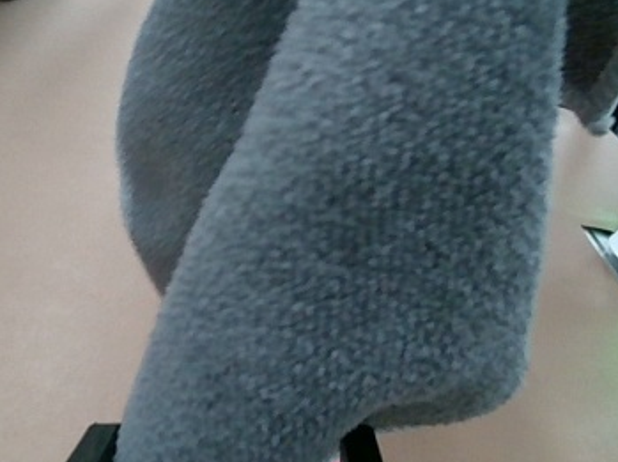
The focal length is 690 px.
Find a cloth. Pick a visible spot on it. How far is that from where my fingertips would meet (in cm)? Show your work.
Where the fingertips would meet: pixel (231, 458), depth ~ 16.4 cm
Cloth: pixel (353, 68), depth ~ 9.8 cm
Forward = object depth - fingertip depth = 9.8 - 16.4 = -6.6 cm
Right of the fingertips ~ 2.2 cm
Down from the fingertips ~ -8.1 cm
Straight-line distance = sqrt(forward**2 + right**2 + down**2) = sqrt((-6.6)**2 + 2.2**2 + (-8.1)**2) = 10.7 cm
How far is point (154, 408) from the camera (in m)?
0.121
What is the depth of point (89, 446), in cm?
14.5
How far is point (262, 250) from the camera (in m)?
0.107
